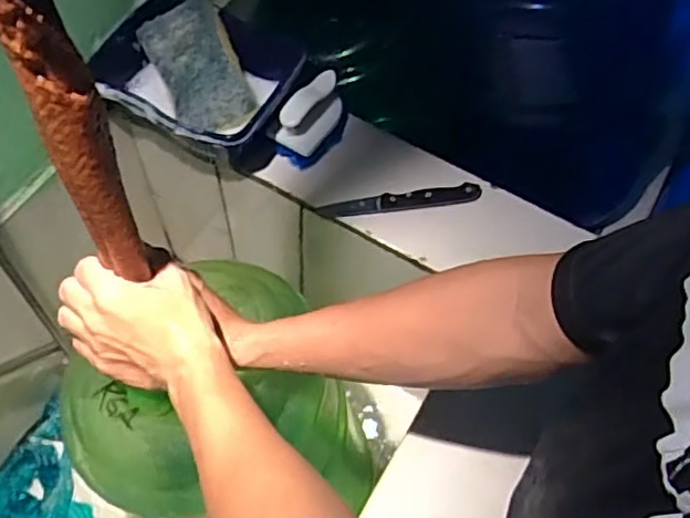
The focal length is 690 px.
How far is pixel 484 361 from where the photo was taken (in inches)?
18.40

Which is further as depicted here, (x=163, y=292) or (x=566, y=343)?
(x=163, y=292)

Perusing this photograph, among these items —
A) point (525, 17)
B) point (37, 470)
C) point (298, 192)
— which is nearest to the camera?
point (525, 17)

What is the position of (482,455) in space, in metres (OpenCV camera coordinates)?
(0.126, 0.179, 0.626)

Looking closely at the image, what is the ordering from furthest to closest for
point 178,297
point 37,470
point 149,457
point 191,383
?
point 37,470, point 149,457, point 178,297, point 191,383

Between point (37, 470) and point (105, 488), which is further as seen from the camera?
point (37, 470)

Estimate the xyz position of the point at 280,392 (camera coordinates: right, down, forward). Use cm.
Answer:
(-5.7, 11.7, 60.0)

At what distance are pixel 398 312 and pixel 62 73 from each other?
270 millimetres

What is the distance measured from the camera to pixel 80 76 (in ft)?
1.19

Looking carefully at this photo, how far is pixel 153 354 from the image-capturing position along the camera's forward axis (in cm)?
48.7

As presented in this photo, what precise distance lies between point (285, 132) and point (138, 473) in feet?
1.25

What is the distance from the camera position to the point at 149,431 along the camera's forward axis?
1.896ft

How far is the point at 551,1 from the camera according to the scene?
65.7 centimetres

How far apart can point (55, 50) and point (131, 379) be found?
0.828 feet

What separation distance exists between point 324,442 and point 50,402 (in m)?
0.48

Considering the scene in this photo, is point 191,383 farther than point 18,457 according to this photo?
No

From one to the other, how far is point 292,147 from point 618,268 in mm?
444

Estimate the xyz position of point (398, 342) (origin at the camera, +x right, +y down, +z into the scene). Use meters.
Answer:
(0.038, 0.060, 0.491)

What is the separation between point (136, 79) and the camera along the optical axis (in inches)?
31.52

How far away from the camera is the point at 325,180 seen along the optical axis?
0.77 metres

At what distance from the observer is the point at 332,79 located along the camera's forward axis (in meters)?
0.77

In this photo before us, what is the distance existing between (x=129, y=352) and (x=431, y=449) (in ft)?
0.96

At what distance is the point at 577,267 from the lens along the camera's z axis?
0.42 meters
